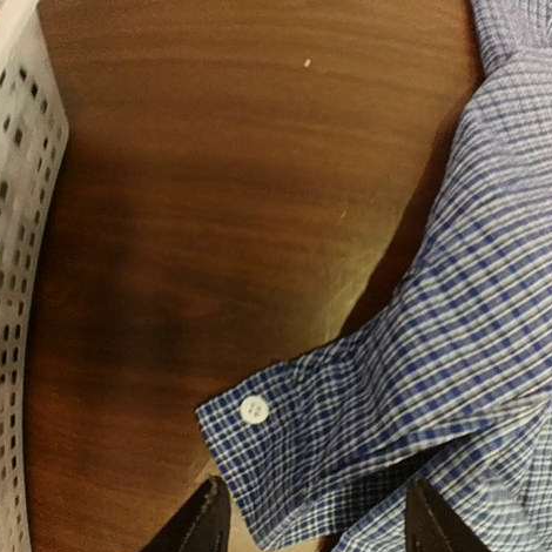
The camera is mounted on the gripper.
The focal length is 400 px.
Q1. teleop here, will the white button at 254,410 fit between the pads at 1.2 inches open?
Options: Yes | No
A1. Yes

